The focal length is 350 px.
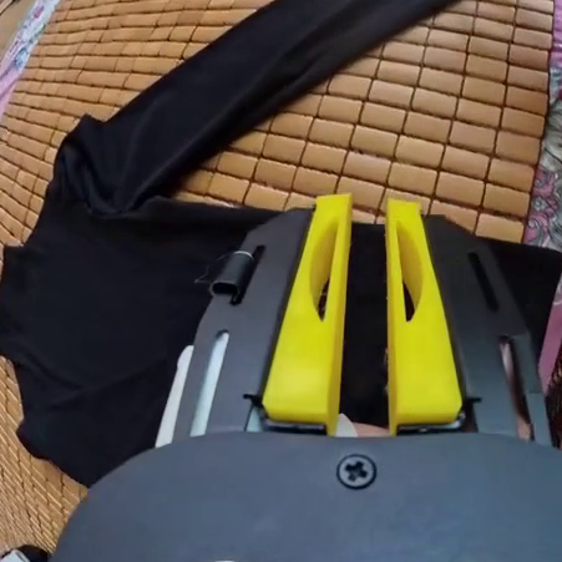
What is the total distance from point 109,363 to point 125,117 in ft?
0.965

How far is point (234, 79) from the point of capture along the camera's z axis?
13.02 inches

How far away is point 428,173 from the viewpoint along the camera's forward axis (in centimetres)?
26.8

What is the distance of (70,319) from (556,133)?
23.04 inches

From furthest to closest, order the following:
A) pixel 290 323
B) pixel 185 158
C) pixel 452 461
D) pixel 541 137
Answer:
pixel 185 158, pixel 541 137, pixel 290 323, pixel 452 461

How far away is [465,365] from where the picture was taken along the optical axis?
67 millimetres

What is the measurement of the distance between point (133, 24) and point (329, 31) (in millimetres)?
348

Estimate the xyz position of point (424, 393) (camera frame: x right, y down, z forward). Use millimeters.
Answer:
(27, 24, 66)

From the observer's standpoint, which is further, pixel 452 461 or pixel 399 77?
pixel 399 77

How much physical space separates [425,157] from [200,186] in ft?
0.749

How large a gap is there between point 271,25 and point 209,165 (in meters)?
0.168

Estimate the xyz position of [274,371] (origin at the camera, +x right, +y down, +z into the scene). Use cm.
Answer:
(-0.2, 1.9, 7.6)

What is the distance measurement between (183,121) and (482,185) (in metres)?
0.315

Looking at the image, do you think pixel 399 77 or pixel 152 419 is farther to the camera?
pixel 152 419

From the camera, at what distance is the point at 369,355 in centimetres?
28.1

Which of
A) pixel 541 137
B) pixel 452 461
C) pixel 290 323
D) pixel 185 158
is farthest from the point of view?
pixel 185 158

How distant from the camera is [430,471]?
0.165ft

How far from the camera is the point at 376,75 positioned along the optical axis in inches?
11.17

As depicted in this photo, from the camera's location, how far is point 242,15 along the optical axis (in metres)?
0.348

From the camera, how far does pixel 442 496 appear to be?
0.155ft

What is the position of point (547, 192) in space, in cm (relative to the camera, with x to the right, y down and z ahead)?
(22.4, -6.6, 23.1)

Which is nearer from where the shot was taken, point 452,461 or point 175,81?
point 452,461

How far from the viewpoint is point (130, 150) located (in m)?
0.385
